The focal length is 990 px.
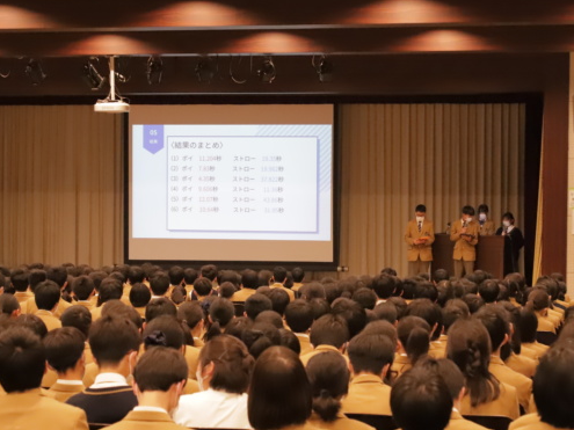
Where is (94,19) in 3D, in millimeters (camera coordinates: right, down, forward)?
(-1933, -1968, 9940)

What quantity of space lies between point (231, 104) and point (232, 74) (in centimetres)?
155

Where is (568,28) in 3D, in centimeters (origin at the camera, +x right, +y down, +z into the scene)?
(317, -210, 1137)

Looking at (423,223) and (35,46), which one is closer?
(35,46)

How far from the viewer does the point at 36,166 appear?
17.9 meters

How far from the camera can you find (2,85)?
14341 millimetres

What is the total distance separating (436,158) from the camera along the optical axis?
670 inches

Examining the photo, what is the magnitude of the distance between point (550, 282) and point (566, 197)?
442cm

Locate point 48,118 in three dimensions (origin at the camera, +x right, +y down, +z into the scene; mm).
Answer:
(-4330, -1746, 17873)

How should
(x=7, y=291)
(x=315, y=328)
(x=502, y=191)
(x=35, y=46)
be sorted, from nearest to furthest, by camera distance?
(x=315, y=328) < (x=7, y=291) < (x=35, y=46) < (x=502, y=191)

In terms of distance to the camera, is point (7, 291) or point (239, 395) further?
point (7, 291)

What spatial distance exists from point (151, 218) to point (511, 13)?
296 inches

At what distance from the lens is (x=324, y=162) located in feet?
50.2

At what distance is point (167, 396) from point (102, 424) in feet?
1.56

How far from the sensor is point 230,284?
793cm

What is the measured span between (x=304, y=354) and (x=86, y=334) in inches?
49.2

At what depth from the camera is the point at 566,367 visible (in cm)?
314

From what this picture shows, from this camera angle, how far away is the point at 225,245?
1552 centimetres

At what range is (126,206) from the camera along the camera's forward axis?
15.5 m

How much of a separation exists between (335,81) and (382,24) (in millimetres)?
3994

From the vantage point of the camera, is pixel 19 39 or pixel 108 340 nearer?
pixel 108 340

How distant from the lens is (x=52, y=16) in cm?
996

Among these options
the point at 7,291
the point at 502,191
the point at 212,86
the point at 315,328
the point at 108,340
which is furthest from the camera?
the point at 502,191
